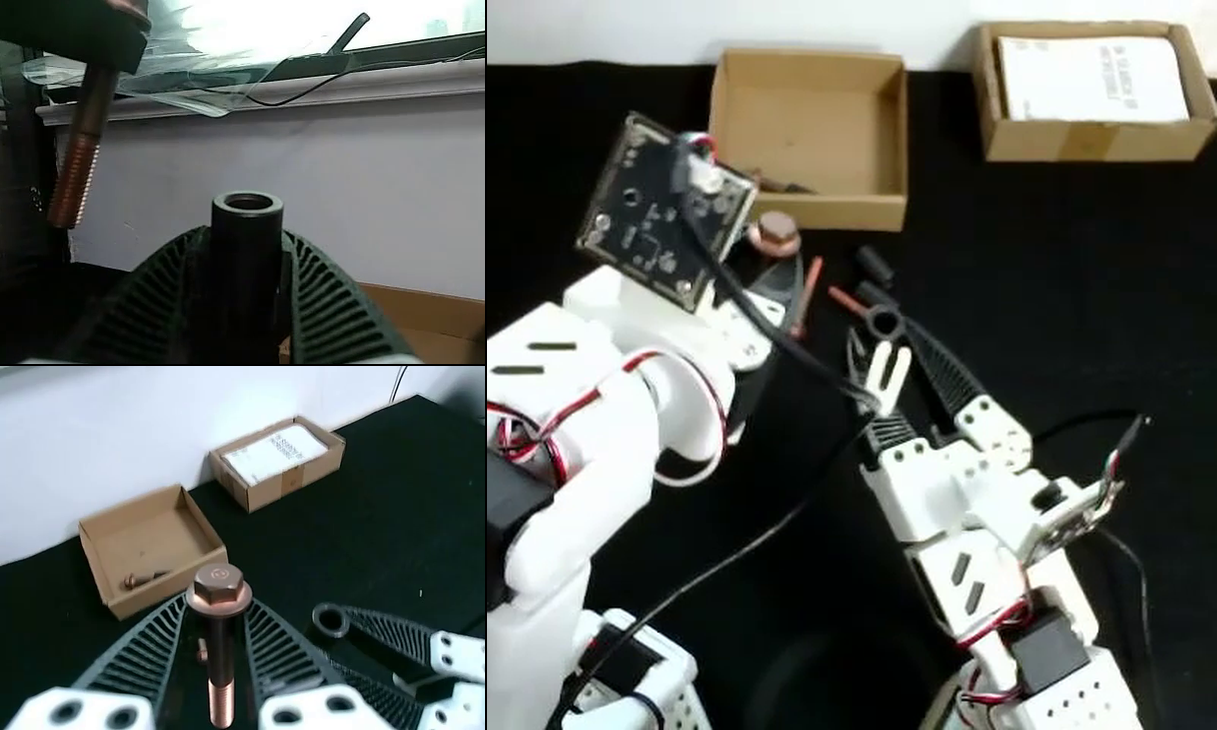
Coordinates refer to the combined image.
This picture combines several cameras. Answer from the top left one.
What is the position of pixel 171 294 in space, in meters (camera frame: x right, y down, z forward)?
(-0.016, 0.025, 0.101)

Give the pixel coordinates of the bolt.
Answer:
[89, 125]

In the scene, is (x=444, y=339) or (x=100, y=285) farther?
(x=100, y=285)

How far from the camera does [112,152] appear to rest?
68.7cm

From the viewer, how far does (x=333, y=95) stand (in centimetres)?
47.8

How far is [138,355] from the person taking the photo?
8.5 cm

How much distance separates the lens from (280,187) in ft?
1.796

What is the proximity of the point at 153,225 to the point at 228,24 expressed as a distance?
30.6cm

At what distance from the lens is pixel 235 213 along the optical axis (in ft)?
0.379

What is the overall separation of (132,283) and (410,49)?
0.446m

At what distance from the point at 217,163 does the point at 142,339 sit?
0.506 m

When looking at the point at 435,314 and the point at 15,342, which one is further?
the point at 15,342

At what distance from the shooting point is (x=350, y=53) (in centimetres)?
49.2

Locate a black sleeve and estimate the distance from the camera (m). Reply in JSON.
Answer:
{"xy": [246, 237], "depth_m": 0.116}

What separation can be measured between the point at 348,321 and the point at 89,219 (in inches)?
27.43

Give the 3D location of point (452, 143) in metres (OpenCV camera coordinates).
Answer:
(0.213, -0.039, 0.439)

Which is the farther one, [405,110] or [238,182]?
[238,182]

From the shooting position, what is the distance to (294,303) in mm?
99

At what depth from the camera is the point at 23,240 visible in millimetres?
734
